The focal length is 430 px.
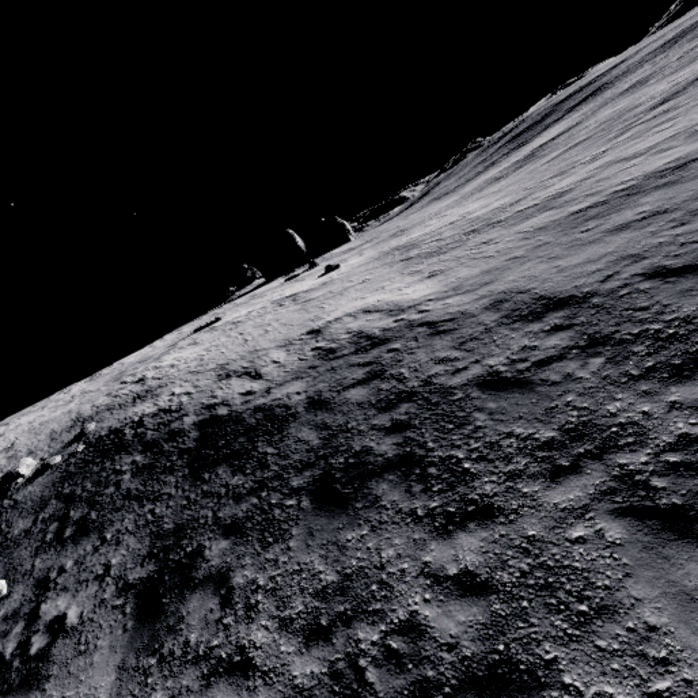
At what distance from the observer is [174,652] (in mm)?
7544

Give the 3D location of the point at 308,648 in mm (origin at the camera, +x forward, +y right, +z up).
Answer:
(6109, -526, -4107)

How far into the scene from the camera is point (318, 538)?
7937mm

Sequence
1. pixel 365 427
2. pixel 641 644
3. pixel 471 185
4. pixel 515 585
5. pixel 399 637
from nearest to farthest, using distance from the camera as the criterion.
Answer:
pixel 641 644
pixel 515 585
pixel 399 637
pixel 365 427
pixel 471 185

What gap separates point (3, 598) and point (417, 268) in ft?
60.2

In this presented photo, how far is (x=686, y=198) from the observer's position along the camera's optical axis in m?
10.6

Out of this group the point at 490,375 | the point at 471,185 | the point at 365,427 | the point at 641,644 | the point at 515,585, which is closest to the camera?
the point at 641,644

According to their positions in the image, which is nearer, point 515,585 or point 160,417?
point 515,585

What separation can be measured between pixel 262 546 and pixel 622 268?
9.81 metres

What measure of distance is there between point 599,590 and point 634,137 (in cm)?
2367

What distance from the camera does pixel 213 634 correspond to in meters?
7.37

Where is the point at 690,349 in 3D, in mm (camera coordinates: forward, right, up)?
(6312, 5275, -10)

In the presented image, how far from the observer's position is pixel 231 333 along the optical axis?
27.0 m

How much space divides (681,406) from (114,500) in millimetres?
14668

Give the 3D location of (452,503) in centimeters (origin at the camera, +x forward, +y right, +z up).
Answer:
(669, 163, -239)

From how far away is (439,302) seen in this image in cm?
1473

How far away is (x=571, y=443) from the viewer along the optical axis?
6250 mm

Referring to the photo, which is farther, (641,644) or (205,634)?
(205,634)

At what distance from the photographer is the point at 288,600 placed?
708 centimetres

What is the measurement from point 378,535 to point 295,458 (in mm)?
4066

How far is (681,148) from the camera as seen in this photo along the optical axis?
566 inches

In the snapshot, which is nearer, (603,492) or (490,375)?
(603,492)

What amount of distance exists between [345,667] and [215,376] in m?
15.6
